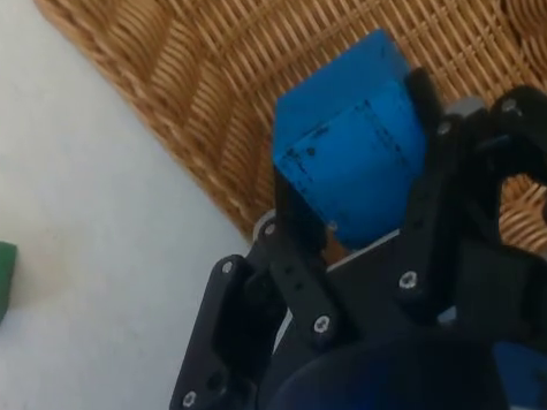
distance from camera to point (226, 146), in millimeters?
It's roughly 331 mm from the lens.

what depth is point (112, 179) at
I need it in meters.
It's about 0.389 m away.

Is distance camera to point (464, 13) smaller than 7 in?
No.

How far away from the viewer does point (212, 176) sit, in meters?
I'd estimate 0.316 m.

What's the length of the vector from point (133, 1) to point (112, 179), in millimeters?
Looks like 109 mm.

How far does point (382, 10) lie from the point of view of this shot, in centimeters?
About 33.7 cm.

